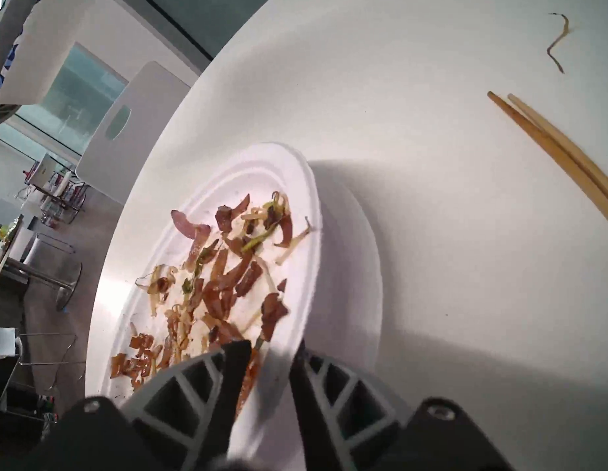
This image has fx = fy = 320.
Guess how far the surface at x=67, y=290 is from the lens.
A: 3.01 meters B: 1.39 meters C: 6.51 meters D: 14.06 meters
A
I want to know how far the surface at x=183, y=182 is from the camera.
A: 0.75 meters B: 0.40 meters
B
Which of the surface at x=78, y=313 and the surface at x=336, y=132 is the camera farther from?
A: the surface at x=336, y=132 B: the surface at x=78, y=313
B
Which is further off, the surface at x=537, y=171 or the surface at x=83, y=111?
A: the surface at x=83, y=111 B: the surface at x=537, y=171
A
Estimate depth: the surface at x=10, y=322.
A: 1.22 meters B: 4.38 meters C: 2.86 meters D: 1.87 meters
C
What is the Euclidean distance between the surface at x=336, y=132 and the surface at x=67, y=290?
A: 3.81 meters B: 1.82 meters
A
